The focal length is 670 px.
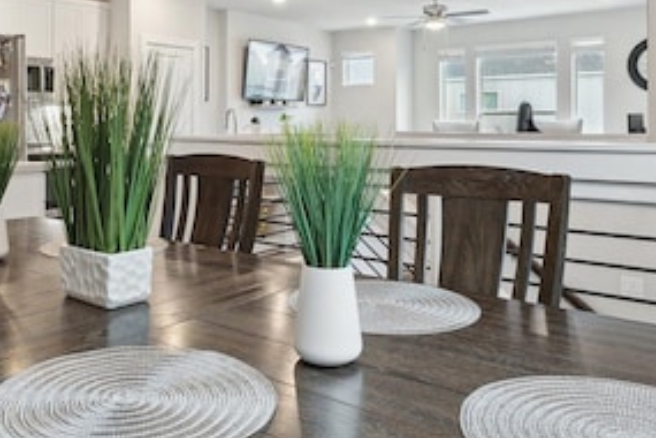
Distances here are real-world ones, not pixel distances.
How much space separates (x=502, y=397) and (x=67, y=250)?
0.81 meters

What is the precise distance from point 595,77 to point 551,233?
8.13 m

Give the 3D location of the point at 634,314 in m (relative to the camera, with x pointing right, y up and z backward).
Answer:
(1.49, -0.46, -3.59)

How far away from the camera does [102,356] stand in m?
0.94

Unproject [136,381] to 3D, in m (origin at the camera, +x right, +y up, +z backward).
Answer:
(-0.25, -0.21, -0.85)

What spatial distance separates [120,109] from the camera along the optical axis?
1.17 m

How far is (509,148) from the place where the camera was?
7.83 feet

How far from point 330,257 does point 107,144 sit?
50 centimetres

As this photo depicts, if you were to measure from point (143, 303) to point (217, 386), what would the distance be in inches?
17.9

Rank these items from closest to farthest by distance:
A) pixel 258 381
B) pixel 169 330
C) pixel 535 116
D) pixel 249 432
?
pixel 249 432 < pixel 258 381 < pixel 169 330 < pixel 535 116

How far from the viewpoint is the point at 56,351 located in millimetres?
964

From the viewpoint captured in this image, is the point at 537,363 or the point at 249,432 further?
the point at 537,363

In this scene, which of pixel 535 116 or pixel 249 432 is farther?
pixel 535 116

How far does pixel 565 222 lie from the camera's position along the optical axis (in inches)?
58.2

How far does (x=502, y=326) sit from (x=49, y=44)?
5.57 metres

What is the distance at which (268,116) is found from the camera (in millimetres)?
8606

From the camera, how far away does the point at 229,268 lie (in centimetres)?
159

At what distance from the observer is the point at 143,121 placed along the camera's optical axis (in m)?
1.20

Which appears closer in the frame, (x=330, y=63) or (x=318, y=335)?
(x=318, y=335)

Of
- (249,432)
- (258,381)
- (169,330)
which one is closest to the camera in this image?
(249,432)

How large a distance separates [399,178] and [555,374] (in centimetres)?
67

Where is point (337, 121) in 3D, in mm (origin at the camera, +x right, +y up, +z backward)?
(9, 145, -990)

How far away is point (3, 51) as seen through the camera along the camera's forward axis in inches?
177
